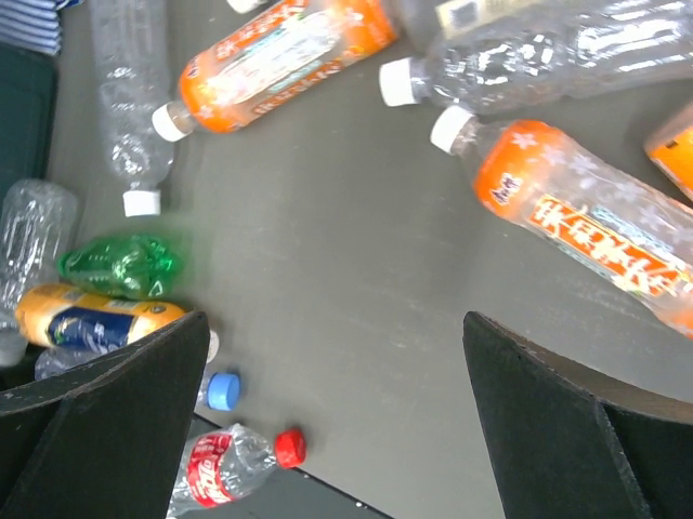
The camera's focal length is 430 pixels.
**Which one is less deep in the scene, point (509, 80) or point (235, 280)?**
Point (509, 80).

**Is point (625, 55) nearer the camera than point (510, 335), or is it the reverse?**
Point (510, 335).

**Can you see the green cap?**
Nope.

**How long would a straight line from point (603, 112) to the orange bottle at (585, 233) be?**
0.100 m.

